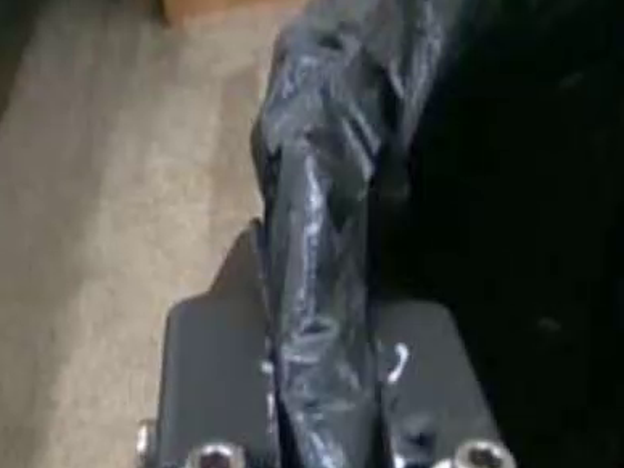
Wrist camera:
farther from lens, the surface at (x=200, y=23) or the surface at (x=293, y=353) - The surface at (x=200, y=23).
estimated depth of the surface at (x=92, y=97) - 97.8 centimeters.
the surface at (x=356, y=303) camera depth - 11.2 centimeters.
